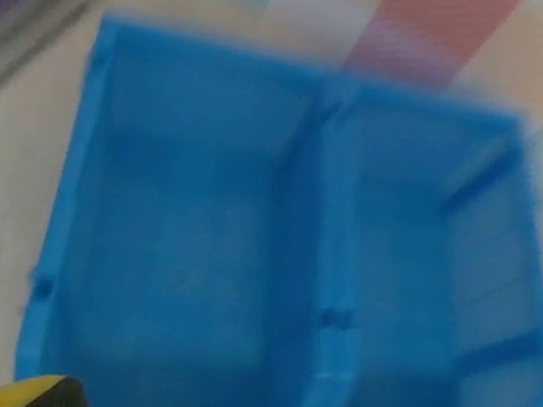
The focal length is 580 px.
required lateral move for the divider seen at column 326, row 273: left
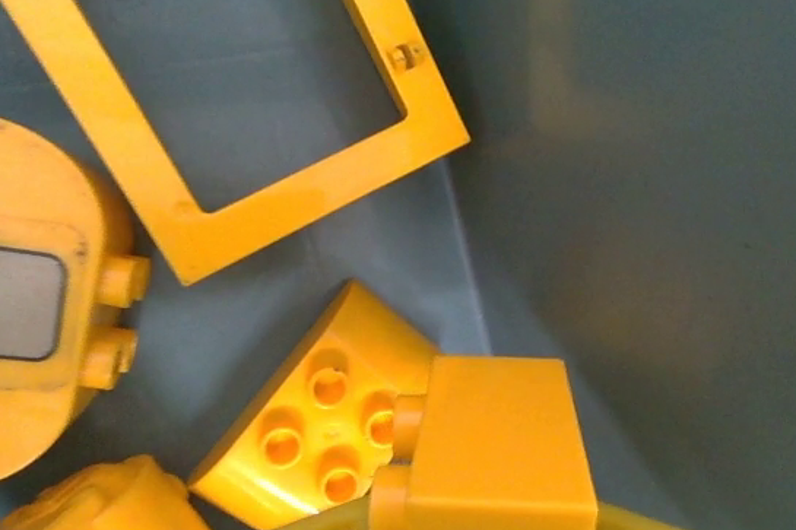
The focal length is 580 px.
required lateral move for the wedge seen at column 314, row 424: left
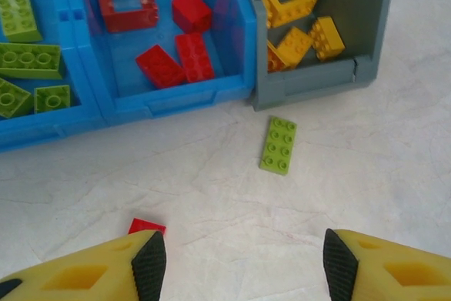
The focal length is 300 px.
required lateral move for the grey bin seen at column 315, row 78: right
